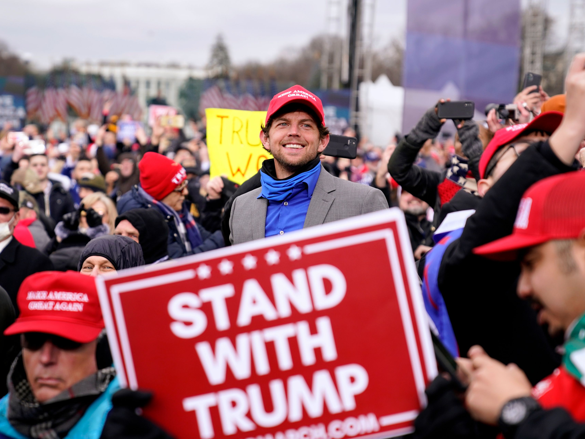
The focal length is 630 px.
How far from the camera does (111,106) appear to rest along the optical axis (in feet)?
107

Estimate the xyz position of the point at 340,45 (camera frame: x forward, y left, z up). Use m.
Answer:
(27.74, -2.10, 7.68)

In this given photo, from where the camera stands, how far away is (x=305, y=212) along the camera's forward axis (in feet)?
9.81

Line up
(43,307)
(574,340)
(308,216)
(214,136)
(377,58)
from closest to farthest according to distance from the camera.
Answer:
(574,340) → (43,307) → (308,216) → (214,136) → (377,58)

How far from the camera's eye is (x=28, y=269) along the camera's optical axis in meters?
4.35

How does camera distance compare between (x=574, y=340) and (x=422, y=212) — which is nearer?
(x=574, y=340)

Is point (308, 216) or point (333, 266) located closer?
point (333, 266)

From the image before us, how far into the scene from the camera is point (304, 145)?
10.1 feet

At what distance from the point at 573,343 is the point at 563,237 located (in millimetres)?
232

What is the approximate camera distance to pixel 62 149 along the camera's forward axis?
585 inches

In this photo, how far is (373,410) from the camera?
148 centimetres

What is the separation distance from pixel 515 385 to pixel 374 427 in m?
0.34

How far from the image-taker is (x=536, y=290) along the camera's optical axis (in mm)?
1467

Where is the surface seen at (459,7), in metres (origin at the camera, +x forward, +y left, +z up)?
(14.01, -3.73, 4.71)

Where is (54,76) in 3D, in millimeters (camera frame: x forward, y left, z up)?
(33690, 12765, 7699)

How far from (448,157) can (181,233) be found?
8639mm

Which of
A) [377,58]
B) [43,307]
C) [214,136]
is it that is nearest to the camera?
[43,307]

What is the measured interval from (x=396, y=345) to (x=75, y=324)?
3.37 feet

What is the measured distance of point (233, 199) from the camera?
12.3 ft

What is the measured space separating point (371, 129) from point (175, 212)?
19523 mm

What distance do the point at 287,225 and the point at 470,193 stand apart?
2.80ft

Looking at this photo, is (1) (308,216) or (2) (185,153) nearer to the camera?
(1) (308,216)

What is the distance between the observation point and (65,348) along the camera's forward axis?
6.35 ft
